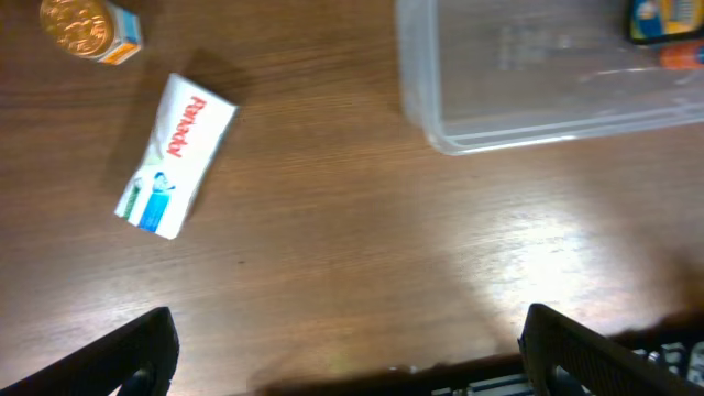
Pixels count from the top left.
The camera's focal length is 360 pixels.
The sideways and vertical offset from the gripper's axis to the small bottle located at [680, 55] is 289 millimetres right and 48 millimetres up.
